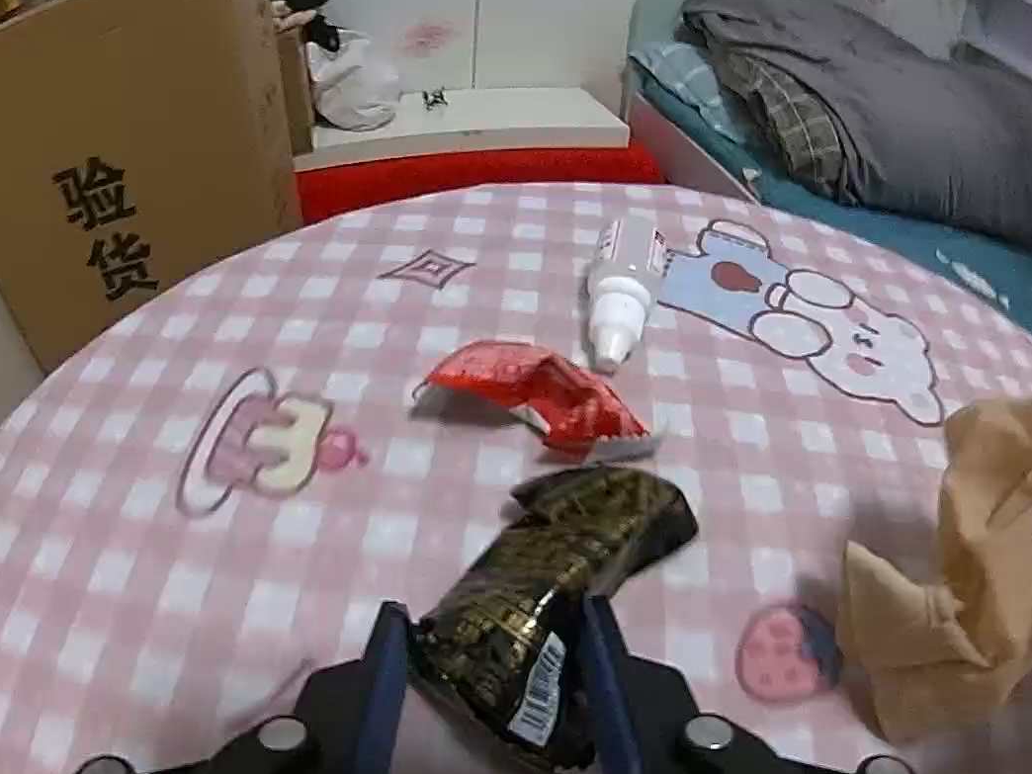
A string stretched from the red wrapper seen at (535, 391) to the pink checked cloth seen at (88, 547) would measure 13 cm.
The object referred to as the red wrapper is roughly 6 cm long.
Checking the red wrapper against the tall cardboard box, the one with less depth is the red wrapper.
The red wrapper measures 2 cm across.
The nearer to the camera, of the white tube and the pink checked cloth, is the pink checked cloth.
